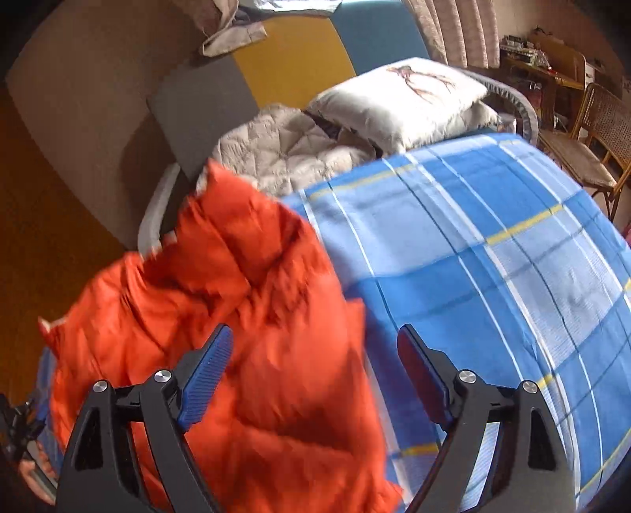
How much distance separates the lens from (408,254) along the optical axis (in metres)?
0.236

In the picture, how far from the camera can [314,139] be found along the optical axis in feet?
2.195

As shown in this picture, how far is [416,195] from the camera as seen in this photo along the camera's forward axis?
279 millimetres

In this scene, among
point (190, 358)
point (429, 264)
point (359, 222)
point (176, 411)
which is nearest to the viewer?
point (176, 411)

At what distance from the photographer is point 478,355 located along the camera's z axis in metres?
0.158

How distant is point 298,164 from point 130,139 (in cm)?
103.1

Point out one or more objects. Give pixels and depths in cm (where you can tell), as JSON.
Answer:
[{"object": "white pillow", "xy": [402, 102], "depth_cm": 46.4}, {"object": "bedspread", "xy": [493, 276], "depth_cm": 19.1}, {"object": "wicker chair", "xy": [591, 138]}, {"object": "grey quilted blanket", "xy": [284, 154], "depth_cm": 67.4}, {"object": "jacket", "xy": [236, 335]}]

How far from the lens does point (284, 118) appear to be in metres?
0.648

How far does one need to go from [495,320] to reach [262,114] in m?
0.827

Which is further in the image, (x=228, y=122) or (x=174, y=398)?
(x=228, y=122)

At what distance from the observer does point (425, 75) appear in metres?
0.488

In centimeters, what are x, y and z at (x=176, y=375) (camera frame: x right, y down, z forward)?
(-4.9, 4.0, 7.0)

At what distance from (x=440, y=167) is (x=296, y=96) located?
0.664 m

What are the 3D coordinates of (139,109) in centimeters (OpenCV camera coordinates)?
(-86.6, -75.8, 78.2)

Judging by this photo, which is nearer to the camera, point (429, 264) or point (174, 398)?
point (174, 398)

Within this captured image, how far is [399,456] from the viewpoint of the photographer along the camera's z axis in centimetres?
13.5

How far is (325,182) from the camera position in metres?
0.343

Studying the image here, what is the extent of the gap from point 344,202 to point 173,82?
2.753 feet
